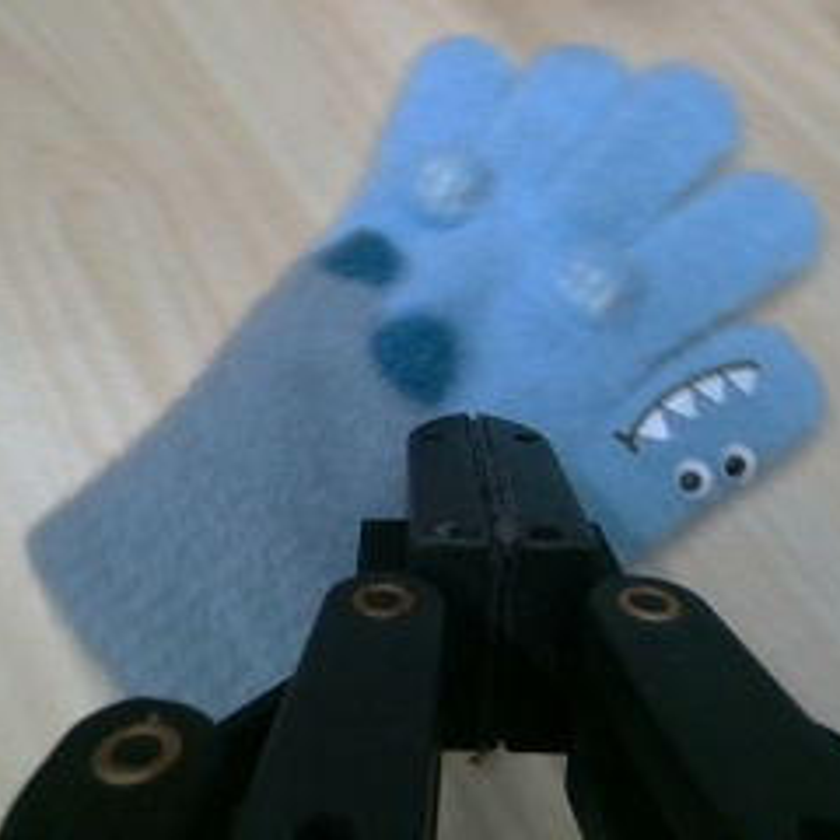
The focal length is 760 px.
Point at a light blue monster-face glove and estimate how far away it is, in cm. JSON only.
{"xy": [526, 274], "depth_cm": 12.8}
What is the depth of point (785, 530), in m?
0.11
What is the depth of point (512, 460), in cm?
9.0
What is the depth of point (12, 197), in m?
0.14
